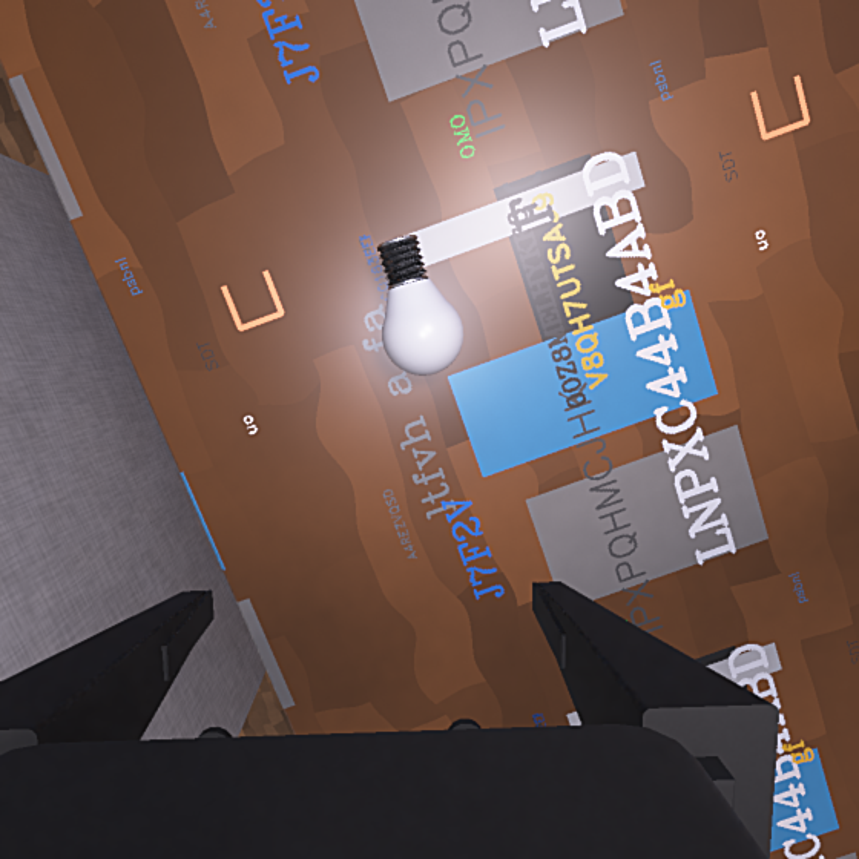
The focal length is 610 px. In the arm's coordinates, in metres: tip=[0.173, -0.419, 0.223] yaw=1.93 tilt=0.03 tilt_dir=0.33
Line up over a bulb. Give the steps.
Bulb: at (416, 313)
Spot straight below the gripper: (394, 442)
Gap right in the picture ≈ 0.015 m
Gap up in the picture ≈ 0.082 m
Picture right, in the arm's axes = (cos(yaw), sin(yaw)) = (cos(1.93), sin(1.93)) = (-0.352, 0.936)
Picture up, in the arm's axes = (-sin(yaw), cos(yaw)) = (-0.936, -0.352)
Move = gap right · picture right + gap up · picture up = 0.015 · (-0.352, 0.936) + 0.082 · (-0.936, -0.352) = (-0.082, -0.015) m
Goal = tip + move = (0.173, -0.419) + (-0.082, -0.015) = (0.091, -0.434) m
Length of the move = √((-0.082)² + (-0.015)²) = 0.083 m
Lined up to begin with (within 0.02 m)? 0.083 ≥ 0.02, so no
